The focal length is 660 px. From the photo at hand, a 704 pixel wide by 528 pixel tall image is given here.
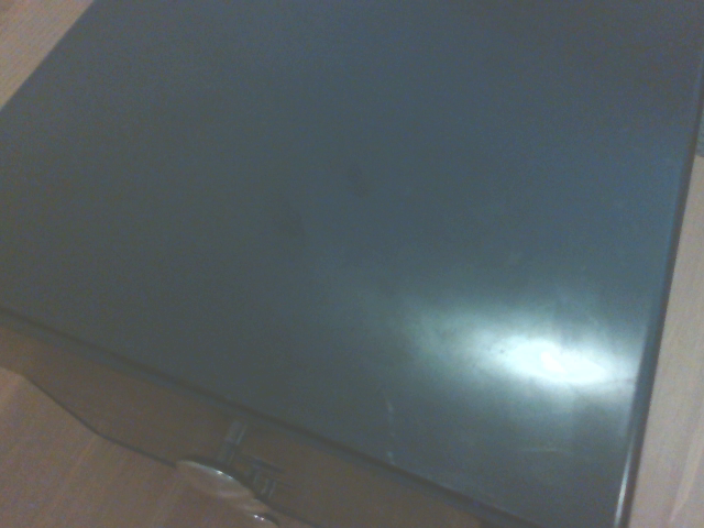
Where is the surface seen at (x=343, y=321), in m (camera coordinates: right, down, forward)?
(-0.001, 0.010, 0.131)

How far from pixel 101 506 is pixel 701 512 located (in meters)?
0.247

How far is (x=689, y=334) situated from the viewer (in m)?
0.314

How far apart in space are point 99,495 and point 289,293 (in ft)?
0.616

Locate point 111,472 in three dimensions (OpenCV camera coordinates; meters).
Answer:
(-0.098, 0.083, 0.278)

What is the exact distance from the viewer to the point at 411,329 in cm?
13.0

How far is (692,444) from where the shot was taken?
291 mm

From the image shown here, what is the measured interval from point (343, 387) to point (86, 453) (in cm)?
19.7

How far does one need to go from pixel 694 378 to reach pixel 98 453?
264 mm

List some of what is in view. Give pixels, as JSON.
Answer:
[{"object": "small metal knob", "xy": [204, 470]}]

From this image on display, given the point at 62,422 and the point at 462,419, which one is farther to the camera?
the point at 62,422

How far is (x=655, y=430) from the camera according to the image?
29.3cm

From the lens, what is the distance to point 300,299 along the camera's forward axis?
0.133 meters

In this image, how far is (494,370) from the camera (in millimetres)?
126

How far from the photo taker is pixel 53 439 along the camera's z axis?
0.283 m

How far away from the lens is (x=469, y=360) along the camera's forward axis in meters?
0.127

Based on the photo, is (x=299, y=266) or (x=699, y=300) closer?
(x=299, y=266)

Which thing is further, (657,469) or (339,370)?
(657,469)
